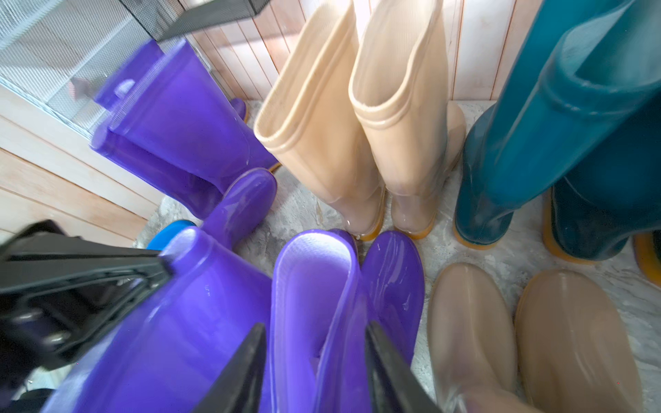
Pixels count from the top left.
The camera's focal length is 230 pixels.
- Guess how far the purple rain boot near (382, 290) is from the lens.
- 292 mm.
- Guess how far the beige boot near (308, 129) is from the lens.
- 192 mm.
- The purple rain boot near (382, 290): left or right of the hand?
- Right.
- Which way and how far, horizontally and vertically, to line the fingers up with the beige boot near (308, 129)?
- Left: 9 mm and up: 53 mm.
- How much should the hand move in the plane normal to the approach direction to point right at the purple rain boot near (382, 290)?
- Right: 81 mm and down: 134 mm.
